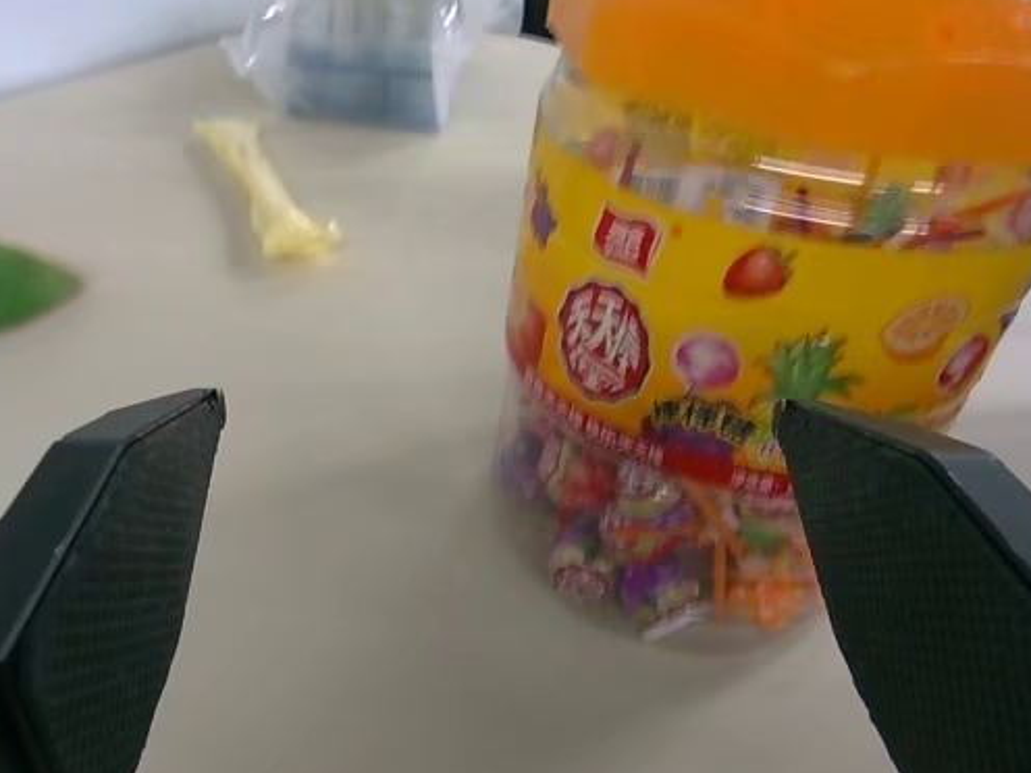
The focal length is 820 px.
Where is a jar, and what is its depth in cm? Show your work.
Location: (761, 302)
Edge pixels: (522, 225), (1027, 289)
Span in the image = sqrt((1027 - 522)^2 + (289 - 225)^2) = 509 px
True span: about 11.9 cm
Distance = focal length * true span / span in the image = 820 * 11.9 / 509 = 19.2 cm
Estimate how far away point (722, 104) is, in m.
0.161
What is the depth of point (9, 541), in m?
0.064
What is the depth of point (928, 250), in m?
0.164
